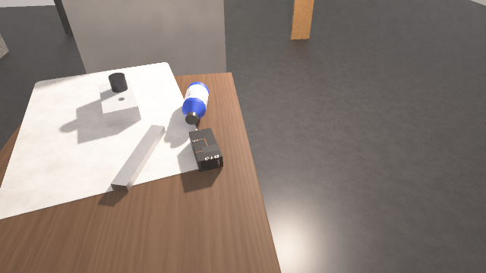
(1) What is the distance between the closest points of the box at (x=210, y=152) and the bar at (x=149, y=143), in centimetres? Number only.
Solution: 7.2
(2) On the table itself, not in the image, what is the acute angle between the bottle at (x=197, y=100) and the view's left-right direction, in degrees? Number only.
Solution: 90
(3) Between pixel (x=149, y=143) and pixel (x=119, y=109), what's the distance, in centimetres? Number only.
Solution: 14.4
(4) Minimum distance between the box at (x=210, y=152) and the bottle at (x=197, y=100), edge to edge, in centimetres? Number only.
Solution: 4.1
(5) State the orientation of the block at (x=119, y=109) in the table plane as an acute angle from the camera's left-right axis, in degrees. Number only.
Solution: 66
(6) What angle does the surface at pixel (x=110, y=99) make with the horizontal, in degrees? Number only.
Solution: 0
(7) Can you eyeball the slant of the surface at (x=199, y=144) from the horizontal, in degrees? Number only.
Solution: 0
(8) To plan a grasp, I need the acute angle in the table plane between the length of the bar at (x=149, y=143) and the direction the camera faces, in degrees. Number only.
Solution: 10
